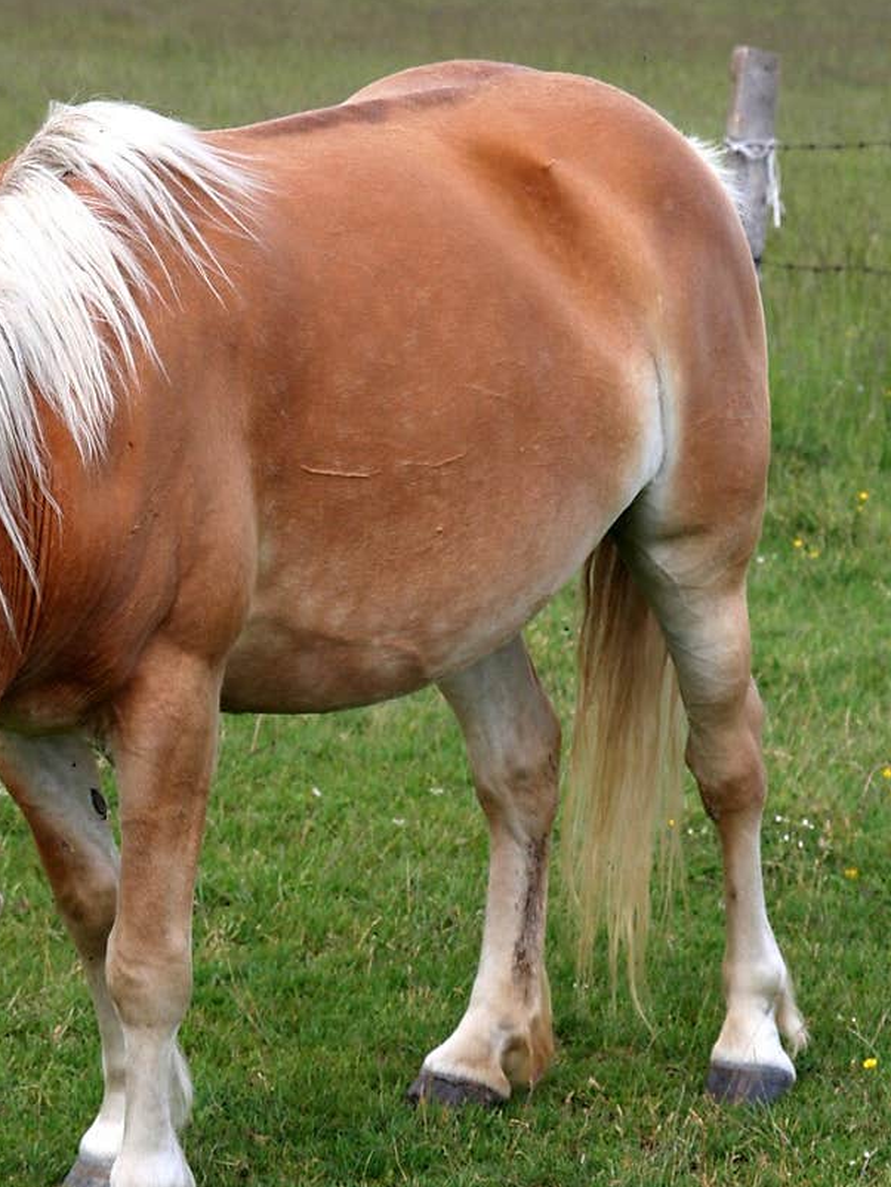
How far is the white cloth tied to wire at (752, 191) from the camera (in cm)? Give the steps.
Edges: (750, 138), (758, 242)
Physical size ≈ 44.3 cm
Size in the image = √((758 − 750)² + (242 − 138)²) = 104 px
Focal length ≈ 2130 px
Distance from the camera = focal length × physical size ÷ size in the image = 2130 × 44.3 ÷ 104 = 907.3 cm
